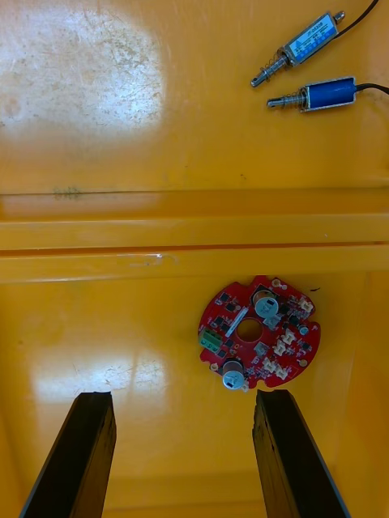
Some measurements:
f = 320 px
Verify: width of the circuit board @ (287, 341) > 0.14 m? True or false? False.
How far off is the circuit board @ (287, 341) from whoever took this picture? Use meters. 0.240 m.
